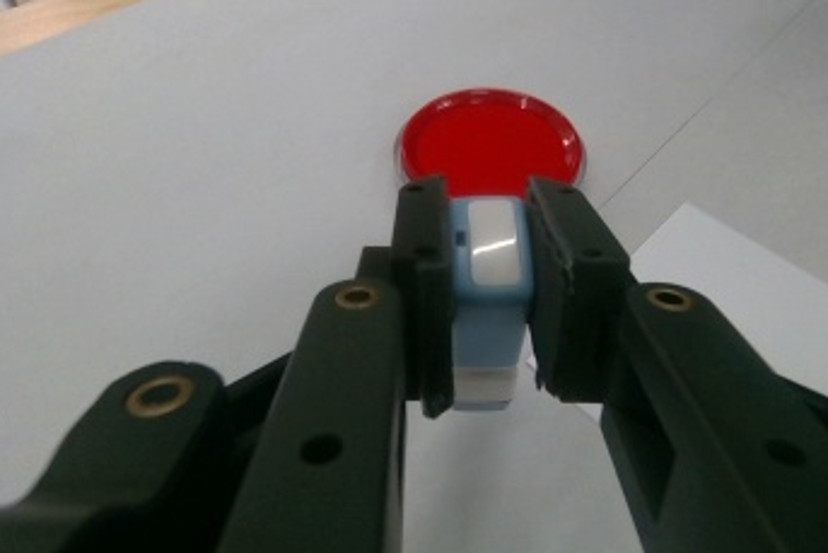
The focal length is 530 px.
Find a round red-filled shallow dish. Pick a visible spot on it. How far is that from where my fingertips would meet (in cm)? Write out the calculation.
Where the fingertips would meet: at (472, 247), depth ≈ 10.8 cm
Round red-filled shallow dish: at (488, 138), depth ≈ 22.2 cm
Ahead = object depth − fingertip depth = 22.2 − 10.8 = 11.4 cm
Right of the fingertips ≈ 1.2 cm
Down from the fingertips ≈ -5.1 cm
Total distance = √(ahead² + right² + down²) = √(11.4² + 1.2² + (-5.1)²) = 12.5 cm
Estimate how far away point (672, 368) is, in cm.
6.4
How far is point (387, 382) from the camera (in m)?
0.062
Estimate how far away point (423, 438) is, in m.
0.159
